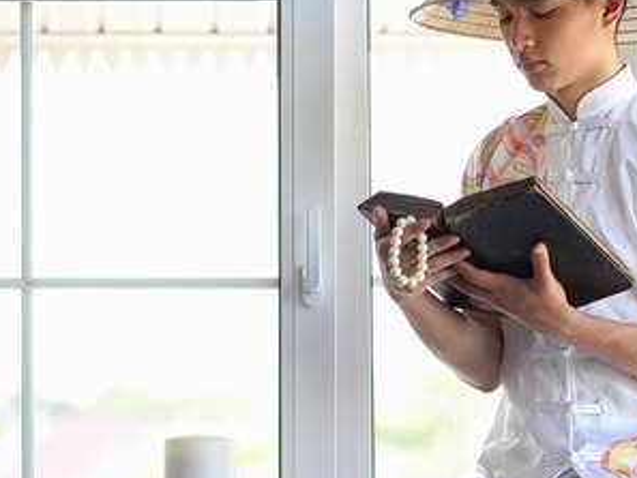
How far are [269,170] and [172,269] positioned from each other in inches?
10.0

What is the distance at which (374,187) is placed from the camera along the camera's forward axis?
3.92 meters

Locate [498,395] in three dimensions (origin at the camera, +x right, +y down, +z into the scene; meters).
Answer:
(0.34, 0.29, 3.97)

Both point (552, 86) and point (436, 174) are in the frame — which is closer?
point (552, 86)

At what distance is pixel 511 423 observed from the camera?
11.1ft

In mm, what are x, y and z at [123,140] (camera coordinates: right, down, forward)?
(-363, -184, 3975)

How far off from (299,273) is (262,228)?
0.12m

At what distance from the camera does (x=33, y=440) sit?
3874 mm

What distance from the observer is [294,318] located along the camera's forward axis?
3.84 metres

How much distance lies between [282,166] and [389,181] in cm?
21

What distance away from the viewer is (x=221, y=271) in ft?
12.8

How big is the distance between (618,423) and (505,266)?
0.97 feet

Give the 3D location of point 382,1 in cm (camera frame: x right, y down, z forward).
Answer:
(12, -44, 396)

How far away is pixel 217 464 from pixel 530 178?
90 centimetres

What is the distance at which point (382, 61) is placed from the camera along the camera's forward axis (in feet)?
13.0

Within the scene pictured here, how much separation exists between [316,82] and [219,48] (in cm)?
20

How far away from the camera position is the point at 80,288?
12.8 feet

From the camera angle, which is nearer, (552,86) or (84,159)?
(552,86)

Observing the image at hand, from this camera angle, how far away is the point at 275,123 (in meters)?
3.93

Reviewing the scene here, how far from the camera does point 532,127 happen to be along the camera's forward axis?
3.48 meters
